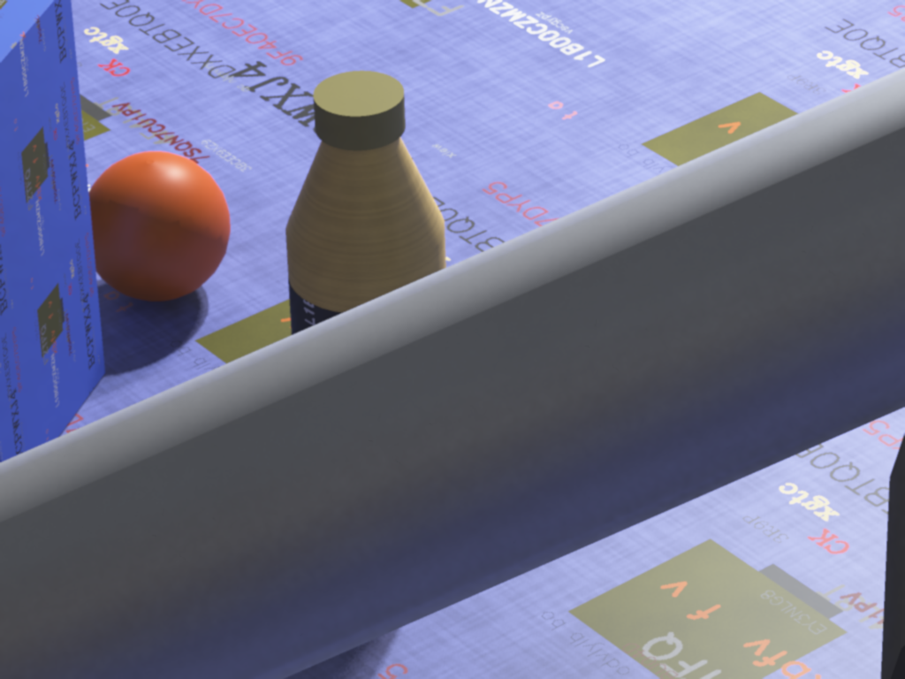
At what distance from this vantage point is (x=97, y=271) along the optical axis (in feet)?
5.016

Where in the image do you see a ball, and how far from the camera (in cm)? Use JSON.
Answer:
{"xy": [157, 225], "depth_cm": 150.7}

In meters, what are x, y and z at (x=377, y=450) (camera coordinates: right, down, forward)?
(-0.018, 0.026, 0.956)

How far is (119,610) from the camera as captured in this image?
3.136 ft

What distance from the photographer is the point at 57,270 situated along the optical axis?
1.443 metres

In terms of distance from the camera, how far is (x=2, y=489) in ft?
3.194

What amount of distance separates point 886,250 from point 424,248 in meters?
0.404

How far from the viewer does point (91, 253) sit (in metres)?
1.472

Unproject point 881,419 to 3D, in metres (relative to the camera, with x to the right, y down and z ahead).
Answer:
(0.155, 0.029, 1.465)

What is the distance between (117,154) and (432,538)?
2.293 feet

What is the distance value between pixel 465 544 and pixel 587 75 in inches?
28.89

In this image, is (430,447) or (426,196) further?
(426,196)

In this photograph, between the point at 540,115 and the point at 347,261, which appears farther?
the point at 540,115

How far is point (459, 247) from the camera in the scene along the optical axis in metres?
1.570

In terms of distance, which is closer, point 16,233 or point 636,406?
point 636,406

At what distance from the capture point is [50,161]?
142.2 centimetres

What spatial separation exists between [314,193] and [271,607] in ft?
1.295

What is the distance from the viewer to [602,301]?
959 millimetres
